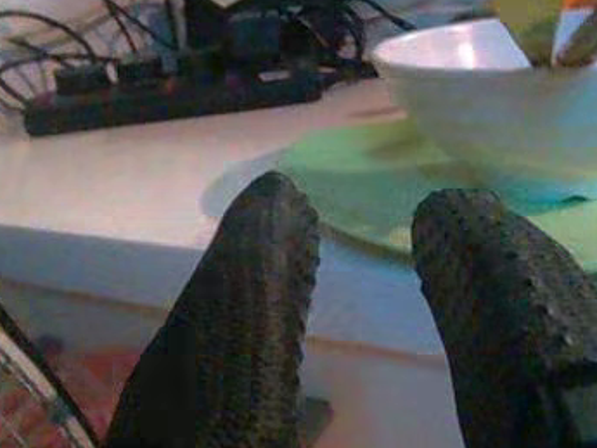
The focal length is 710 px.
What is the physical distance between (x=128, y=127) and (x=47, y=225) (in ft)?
0.700

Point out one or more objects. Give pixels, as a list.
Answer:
- black power strip (177, 92)

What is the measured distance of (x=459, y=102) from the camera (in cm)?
25.3

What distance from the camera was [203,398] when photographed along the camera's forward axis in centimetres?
6.4

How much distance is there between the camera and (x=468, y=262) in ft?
0.266

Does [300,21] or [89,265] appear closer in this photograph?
[89,265]

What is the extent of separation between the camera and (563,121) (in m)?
0.240

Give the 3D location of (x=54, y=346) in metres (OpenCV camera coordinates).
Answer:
(-0.138, 0.069, 0.404)

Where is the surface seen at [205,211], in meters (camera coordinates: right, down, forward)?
(-0.048, -0.006, 0.355)

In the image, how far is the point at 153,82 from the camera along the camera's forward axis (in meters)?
0.585

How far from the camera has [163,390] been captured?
6.7 cm

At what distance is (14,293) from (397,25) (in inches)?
19.51

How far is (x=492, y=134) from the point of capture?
0.257 m

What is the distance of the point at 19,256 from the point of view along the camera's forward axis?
1.254ft

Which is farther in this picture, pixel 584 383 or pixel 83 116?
pixel 83 116

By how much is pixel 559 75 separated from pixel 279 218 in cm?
16.8

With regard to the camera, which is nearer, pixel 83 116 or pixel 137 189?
pixel 137 189

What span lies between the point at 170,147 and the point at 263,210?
412mm
